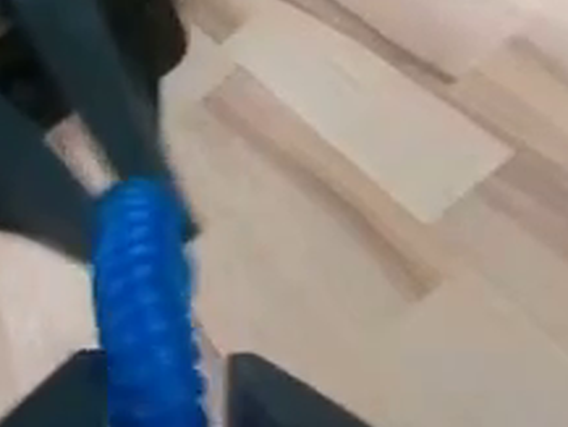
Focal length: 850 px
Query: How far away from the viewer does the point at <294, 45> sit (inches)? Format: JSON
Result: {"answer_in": 17.8}
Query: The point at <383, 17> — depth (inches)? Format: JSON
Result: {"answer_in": 16.8}
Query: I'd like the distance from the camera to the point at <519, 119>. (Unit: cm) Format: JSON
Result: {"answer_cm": 34.5}
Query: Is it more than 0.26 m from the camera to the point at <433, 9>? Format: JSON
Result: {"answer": true}
